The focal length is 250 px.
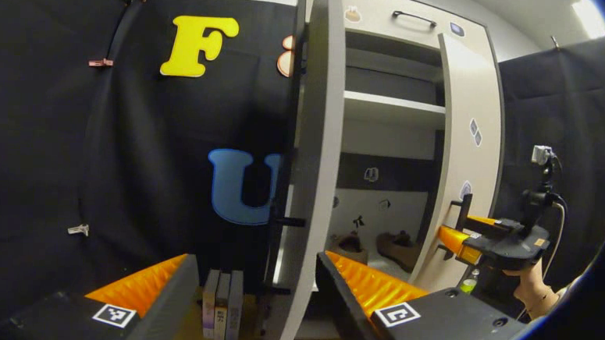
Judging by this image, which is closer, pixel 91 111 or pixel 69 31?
pixel 69 31

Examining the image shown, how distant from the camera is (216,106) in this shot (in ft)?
2.900

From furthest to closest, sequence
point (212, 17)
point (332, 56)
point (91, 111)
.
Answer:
point (212, 17), point (91, 111), point (332, 56)

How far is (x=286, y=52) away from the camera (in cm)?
94.4

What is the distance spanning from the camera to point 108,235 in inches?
30.33

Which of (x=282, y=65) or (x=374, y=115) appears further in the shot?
(x=282, y=65)

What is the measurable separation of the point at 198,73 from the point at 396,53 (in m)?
0.725

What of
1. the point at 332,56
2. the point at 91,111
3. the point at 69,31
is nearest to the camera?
the point at 332,56

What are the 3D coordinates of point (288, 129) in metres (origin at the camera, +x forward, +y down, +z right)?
(0.441, -0.081, -0.024)

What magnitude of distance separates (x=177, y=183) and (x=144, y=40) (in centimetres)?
69.4

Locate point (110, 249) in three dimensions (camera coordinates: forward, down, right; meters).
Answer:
(0.774, 0.418, -0.774)

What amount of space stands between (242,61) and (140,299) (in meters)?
1.005

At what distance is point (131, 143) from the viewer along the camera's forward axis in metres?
0.777

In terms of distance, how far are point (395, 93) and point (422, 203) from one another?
0.428 meters

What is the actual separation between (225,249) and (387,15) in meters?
1.064

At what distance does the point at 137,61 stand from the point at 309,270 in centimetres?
101.8

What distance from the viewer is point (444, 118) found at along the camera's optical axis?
53.8 centimetres

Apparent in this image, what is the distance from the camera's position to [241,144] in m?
0.931

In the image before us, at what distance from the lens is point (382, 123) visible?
2.480ft

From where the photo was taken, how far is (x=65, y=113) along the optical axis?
0.518m

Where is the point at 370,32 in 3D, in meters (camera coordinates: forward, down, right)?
(0.447, -0.324, 0.161)

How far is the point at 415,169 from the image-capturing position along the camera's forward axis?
2.588 feet

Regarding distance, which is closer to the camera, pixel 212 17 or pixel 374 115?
pixel 374 115
